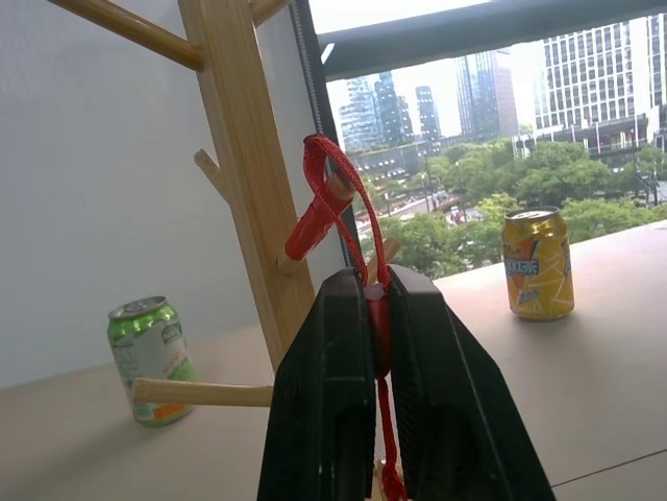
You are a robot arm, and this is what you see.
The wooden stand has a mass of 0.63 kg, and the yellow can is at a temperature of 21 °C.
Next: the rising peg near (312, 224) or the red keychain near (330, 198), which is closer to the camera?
The red keychain is closest.
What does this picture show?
It shows a dark gripper with a red cord near a wooden peg stand, with two drink cans and a city view through a window.
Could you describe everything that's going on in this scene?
A dark two-fingered gripper is at a red cord loop beside a wooden stand with pegs, one of which has a red covering. A green can stands on the left and a yellow can on the right, both on a pale surface. Through the window behind them are green trees and tall city buildings.
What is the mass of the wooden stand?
0.63 kg
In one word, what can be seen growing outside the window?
Trees
